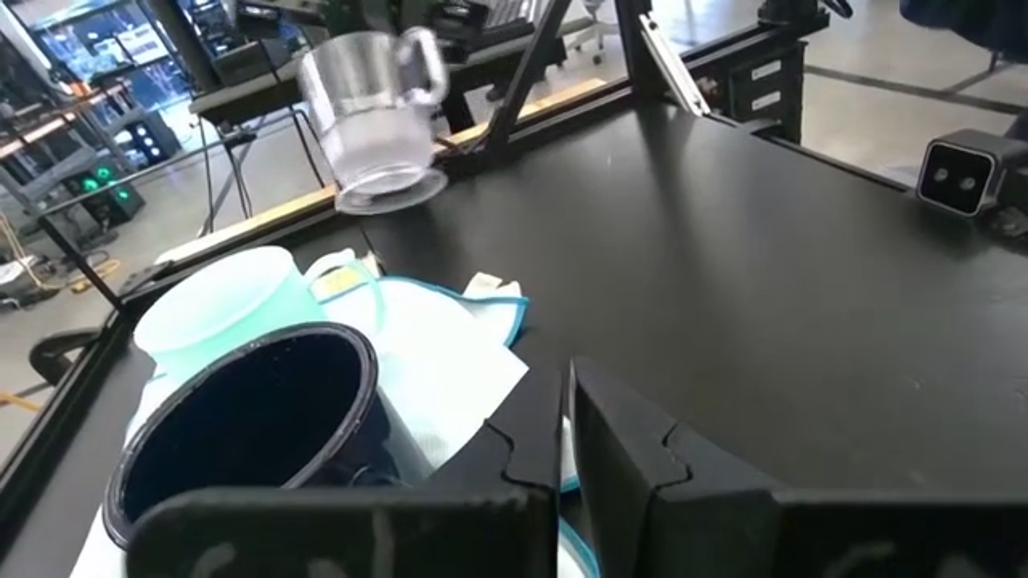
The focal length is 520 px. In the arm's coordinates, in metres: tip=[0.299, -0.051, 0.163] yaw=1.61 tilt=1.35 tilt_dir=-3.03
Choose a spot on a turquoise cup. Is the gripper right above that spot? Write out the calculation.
Turquoise cup: pixel (244, 297)
Going straight down, the gripper lands: below the picture
Error right in the picture ~ -0.165 m
Error up in the picture ~ 0.139 m
Picture right, in the arm's axes = (cos(yaw), sin(yaw)) = (cos(1.61), sin(1.61)) = (-0.039, 0.999)
Picture up, in the arm's axes = (-sin(yaw), cos(yaw)) = (-0.999, -0.039)
Move = error right * picture right + error up * picture up = -0.165 * (-0.039, 0.999) + 0.139 * (-0.999, -0.039) = (-0.132, -0.170) m
Goal = tip + move = (0.299, -0.051) + (-0.132, -0.170) = (0.167, -0.221) m
Length of the move = sqrt((-0.132)**2 + (-0.170)**2) = 0.215 m
Lined up (within 0.02 m)? 0.215 >= 0.02, so no
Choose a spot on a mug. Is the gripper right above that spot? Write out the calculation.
Mug: pixel (280, 419)
Going straight down, the gripper lands: below the picture
Error right in the picture ~ -0.145 m
Error up in the picture ~ 0.086 m
Picture right, in the arm's axes = (cos(yaw), sin(yaw)) = (cos(1.61), sin(1.61)) = (-0.039, 0.999)
Picture up, in the arm's axes = (-sin(yaw), cos(yaw)) = (-0.999, -0.039)
Move = error right * picture right + error up * picture up = -0.145 * (-0.039, 0.999) + 0.086 * (-0.999, -0.039) = (-0.080, -0.148) m
Goal = tip + move = (0.299, -0.051) + (-0.080, -0.148) = (0.219, -0.199) m
Length of the move = sqrt((-0.080)**2 + (-0.148)**2) = 0.168 m
Lined up (within 0.02 m)? 0.168 >= 0.02, so no
